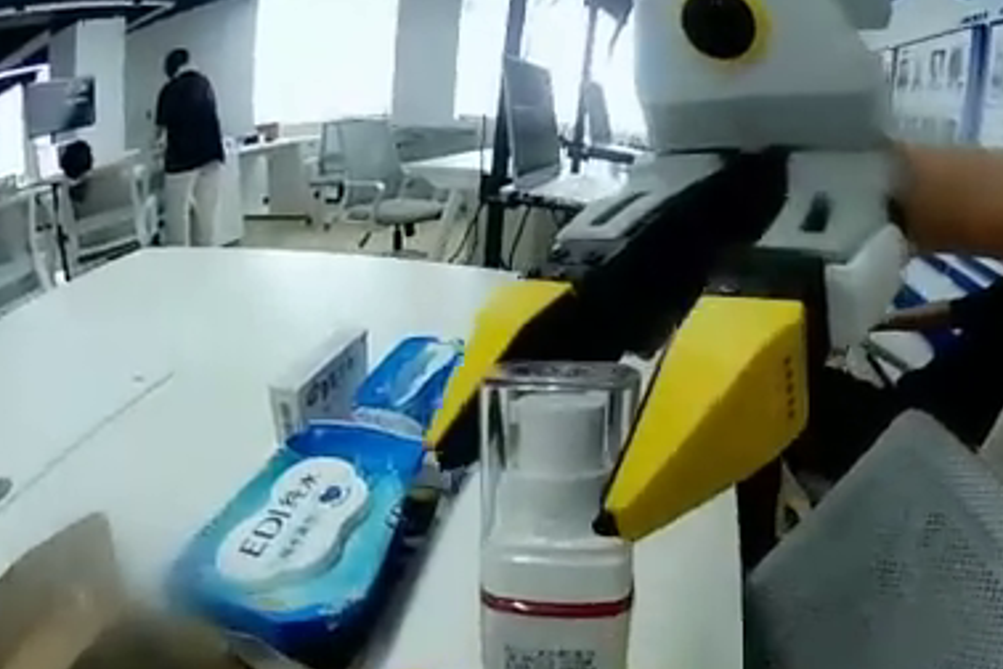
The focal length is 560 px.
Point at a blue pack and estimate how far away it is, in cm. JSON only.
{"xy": [285, 566], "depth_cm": 26.5}
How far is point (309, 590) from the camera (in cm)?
25.5
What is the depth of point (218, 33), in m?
3.770
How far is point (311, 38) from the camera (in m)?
3.799
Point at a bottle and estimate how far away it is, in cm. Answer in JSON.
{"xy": [555, 418], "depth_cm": 9.0}
